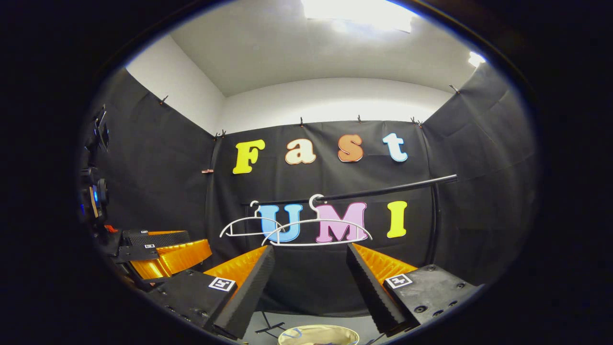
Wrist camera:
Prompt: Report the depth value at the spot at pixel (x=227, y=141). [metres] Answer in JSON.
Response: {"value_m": 1.22}

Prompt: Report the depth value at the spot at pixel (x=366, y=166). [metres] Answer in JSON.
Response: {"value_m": 1.06}

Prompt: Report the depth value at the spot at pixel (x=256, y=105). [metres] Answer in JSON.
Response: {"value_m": 1.80}

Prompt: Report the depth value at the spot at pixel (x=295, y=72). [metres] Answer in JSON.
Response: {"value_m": 1.79}

